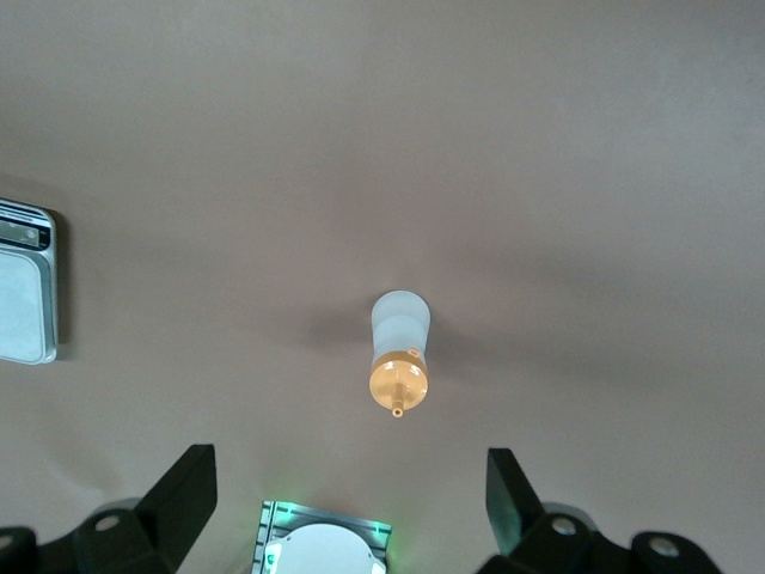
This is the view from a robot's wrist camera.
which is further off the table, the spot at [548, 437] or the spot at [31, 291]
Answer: The spot at [31, 291].
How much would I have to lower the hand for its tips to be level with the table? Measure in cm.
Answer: 38.7 cm.
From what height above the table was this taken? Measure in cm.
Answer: 51.9 cm.
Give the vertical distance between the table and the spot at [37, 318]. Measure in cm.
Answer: 3.6 cm.
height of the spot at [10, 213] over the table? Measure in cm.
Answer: 2.0 cm.
